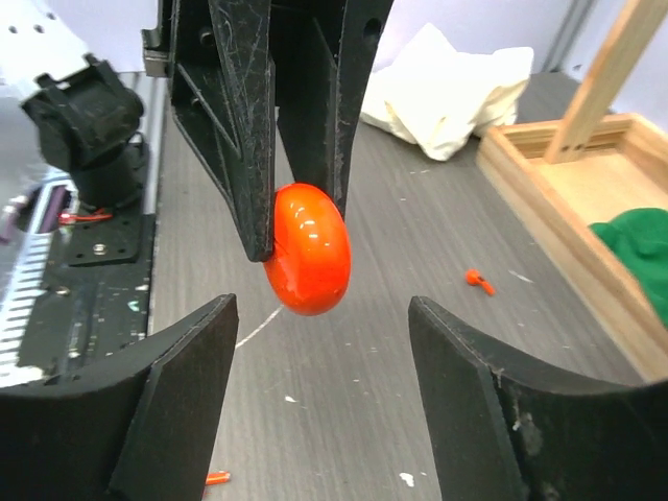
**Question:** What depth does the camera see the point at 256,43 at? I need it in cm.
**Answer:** approx. 12.3 centimetres

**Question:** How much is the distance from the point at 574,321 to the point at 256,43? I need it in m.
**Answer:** approx. 0.399 metres

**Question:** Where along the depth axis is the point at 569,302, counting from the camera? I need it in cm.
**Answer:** approx. 41.1 centimetres

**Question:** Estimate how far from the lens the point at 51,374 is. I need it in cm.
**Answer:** approx. 33.3 centimetres

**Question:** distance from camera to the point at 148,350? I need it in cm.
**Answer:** approx. 9.4 centimetres

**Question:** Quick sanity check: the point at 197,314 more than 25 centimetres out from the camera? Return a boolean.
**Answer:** false

